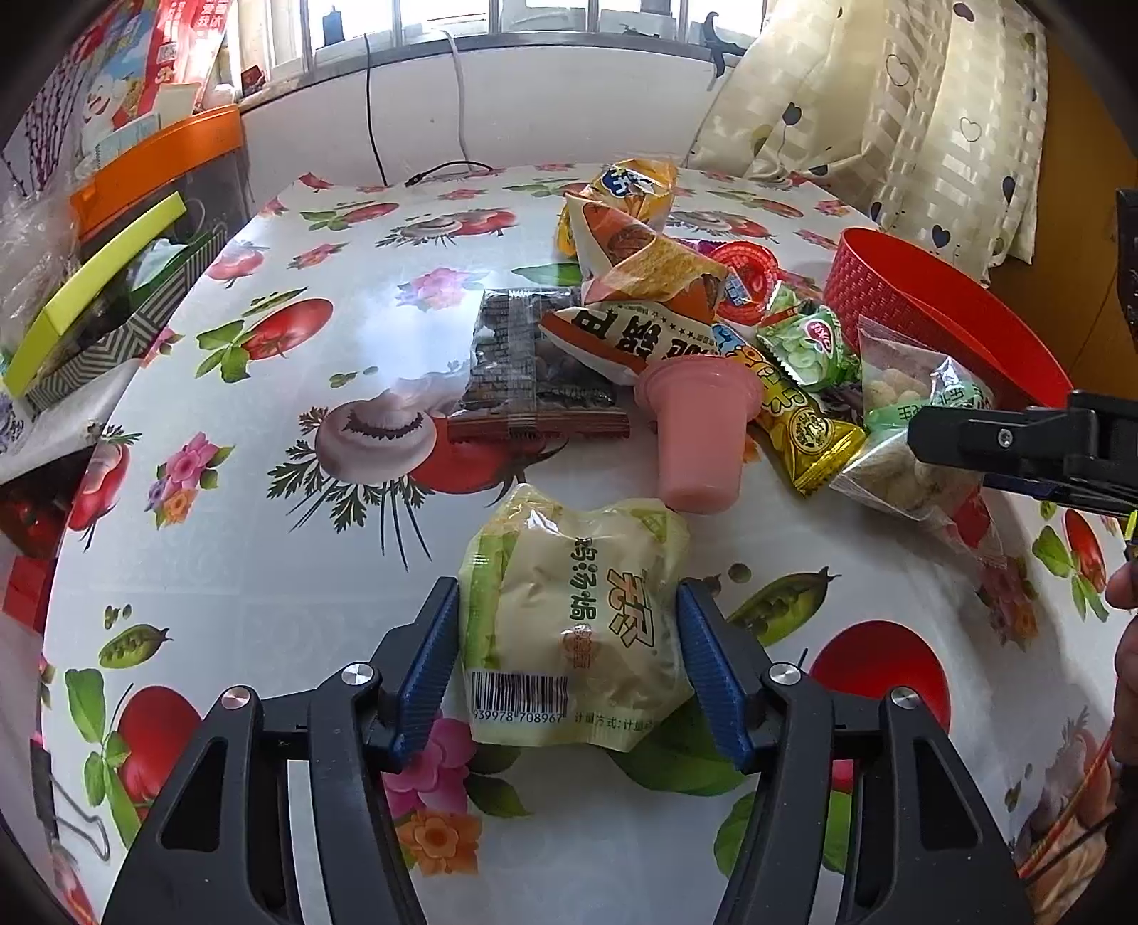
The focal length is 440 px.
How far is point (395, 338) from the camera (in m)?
0.209
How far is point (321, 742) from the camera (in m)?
0.054
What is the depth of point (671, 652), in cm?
10.2
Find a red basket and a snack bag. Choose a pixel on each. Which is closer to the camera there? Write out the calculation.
Red basket: at (875, 294), depth: about 17.6 cm
Snack bag: at (567, 617), depth: about 9.9 cm
Compare the depths: 9.9 < 17.6
Closer to the camera: snack bag
